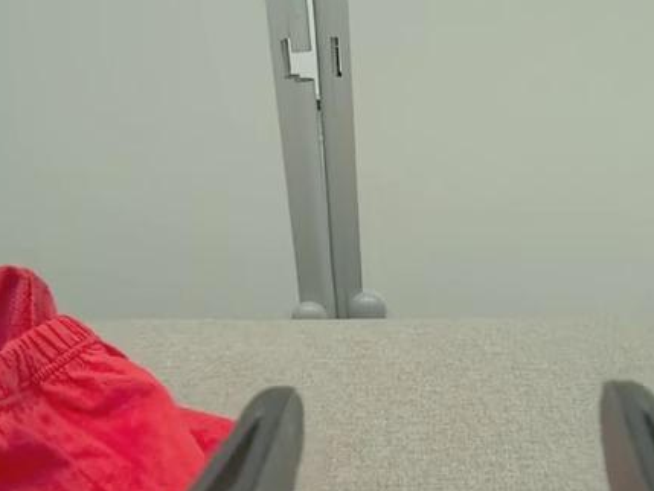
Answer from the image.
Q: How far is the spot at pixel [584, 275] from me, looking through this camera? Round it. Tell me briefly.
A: The depth is 75 cm.
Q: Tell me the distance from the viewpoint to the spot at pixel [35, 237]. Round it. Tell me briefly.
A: Estimated at 80 cm.
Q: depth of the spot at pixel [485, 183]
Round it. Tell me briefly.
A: 73 cm.
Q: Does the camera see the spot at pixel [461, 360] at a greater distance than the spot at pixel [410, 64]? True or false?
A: False
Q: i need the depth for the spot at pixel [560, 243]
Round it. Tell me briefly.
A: 75 cm from the camera.
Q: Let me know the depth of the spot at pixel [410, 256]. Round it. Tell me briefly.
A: It's 77 cm away.
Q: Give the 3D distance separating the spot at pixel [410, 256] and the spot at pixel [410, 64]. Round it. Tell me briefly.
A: Estimated: 19 cm.
